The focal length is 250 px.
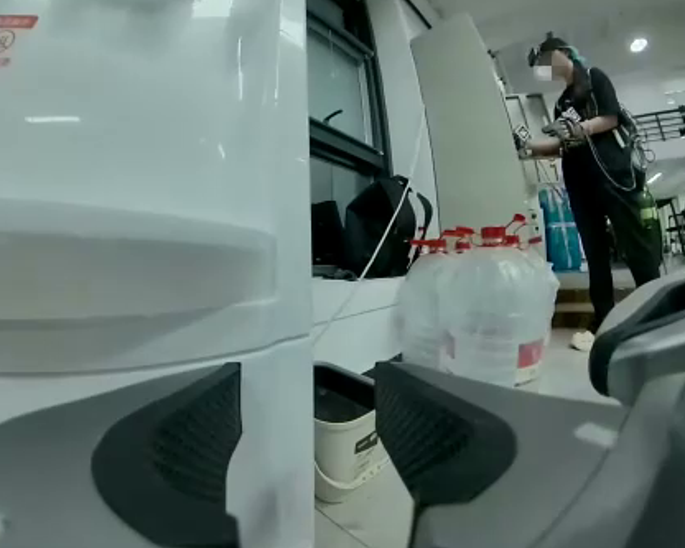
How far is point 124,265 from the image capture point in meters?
0.062

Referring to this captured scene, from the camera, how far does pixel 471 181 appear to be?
1.067 m

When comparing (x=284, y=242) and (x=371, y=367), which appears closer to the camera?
(x=284, y=242)

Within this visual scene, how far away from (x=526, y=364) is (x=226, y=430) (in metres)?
0.617

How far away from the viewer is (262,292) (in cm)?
11.6

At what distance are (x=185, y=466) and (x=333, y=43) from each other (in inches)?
71.39

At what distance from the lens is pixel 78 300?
0.176 feet

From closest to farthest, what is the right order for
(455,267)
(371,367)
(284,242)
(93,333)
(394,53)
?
(93,333) < (284,242) < (455,267) < (371,367) < (394,53)

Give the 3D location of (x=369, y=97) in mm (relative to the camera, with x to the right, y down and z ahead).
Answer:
(197, -1074, 1320)

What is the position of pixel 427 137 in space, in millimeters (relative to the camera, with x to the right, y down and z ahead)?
(462, -702, 1177)

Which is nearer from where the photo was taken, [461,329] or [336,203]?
[461,329]

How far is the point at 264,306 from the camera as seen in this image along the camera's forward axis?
118mm

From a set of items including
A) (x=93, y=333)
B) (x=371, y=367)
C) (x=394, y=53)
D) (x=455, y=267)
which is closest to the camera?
(x=93, y=333)

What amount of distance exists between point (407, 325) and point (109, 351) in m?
0.856

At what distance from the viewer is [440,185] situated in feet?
3.828

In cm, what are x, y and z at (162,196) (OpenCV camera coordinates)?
(-8.6, -3.6, 9.7)

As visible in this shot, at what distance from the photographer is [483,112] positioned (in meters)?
0.986

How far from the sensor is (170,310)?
0.261ft

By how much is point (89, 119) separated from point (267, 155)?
3.84 inches

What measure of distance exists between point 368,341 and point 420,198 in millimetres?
617

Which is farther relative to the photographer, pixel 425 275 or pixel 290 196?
pixel 425 275

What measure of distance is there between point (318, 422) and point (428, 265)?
1.954 ft

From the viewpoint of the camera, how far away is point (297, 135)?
0.133 metres
